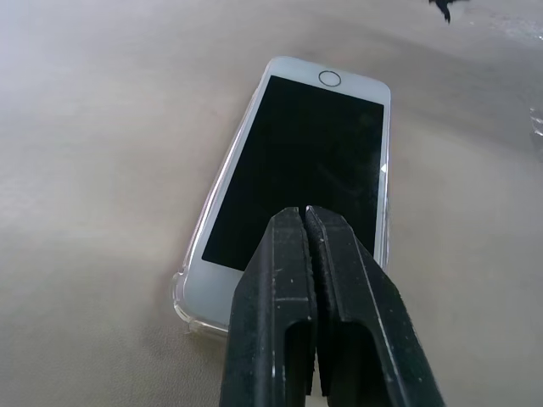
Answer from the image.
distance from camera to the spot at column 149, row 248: 3.9 in
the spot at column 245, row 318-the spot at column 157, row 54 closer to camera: the spot at column 245, row 318
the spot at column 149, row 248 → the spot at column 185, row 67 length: 3.5 in
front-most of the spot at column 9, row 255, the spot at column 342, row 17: the spot at column 9, row 255
